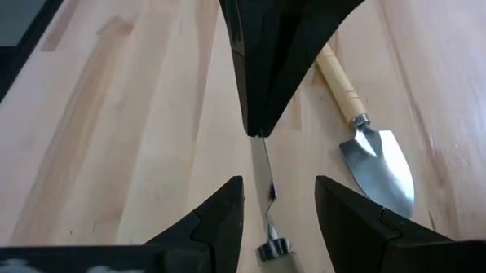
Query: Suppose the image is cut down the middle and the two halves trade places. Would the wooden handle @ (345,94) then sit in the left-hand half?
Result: yes
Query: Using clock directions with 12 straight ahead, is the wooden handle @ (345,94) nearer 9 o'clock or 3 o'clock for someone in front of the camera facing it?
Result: 9 o'clock
